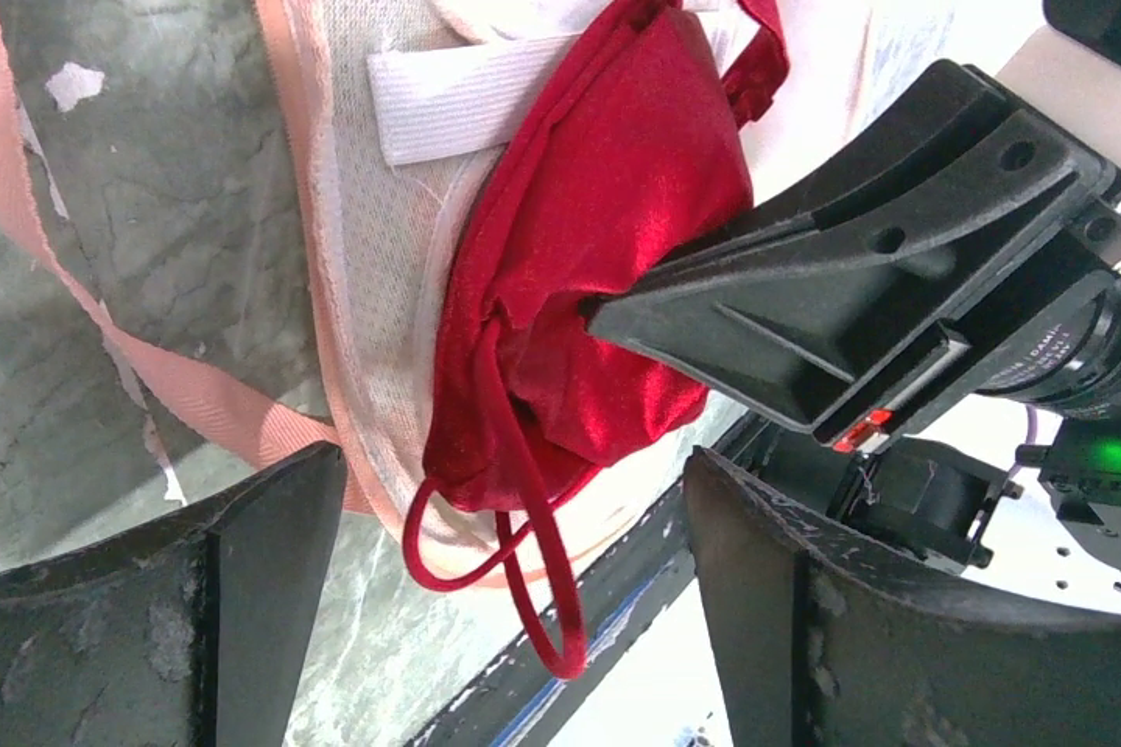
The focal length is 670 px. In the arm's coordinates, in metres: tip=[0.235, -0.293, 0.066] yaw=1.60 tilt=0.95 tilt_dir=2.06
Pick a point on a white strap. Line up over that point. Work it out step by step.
White strap: at (455, 94)
Where the gripper would land: (429, 415)
Error right in the image ~ 0.026 m
Error up in the image ~ 0.069 m
Image right, in the arm's axes = (cos(yaw), sin(yaw)) = (cos(1.60), sin(1.60)) = (-0.029, 1.000)
Image up, in the arm's axes = (-sin(yaw), cos(yaw)) = (-1.000, -0.029)
Move = error right * image right + error up * image up = 0.026 * (-0.029, 1.000) + 0.069 * (-1.000, -0.029) = (-0.070, 0.024) m
Goal = tip + move = (0.235, -0.293) + (-0.070, 0.024) = (0.165, -0.269) m
Distance to move = sqrt((-0.070)**2 + 0.024**2) = 0.074 m
Lined up before moving (within 0.02 m)? 0.074 >= 0.02, so no
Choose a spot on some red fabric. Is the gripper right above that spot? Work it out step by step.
Red fabric: at (620, 178)
Where the gripper would land: (429, 415)
Error right in the image ~ 0.059 m
Error up in the image ~ 0.048 m
Image right, in the arm's axes = (cos(yaw), sin(yaw)) = (cos(1.60), sin(1.60)) = (-0.029, 1.000)
Image up, in the arm's axes = (-sin(yaw), cos(yaw)) = (-1.000, -0.029)
Move = error right * image right + error up * image up = 0.059 * (-0.029, 1.000) + 0.048 * (-1.000, -0.029) = (-0.050, 0.058) m
Goal = tip + move = (0.235, -0.293) + (-0.050, 0.058) = (0.185, -0.235) m
Distance to move = sqrt((-0.050)**2 + 0.058**2) = 0.077 m
Lined up (within 0.02 m)? 0.077 >= 0.02, so no
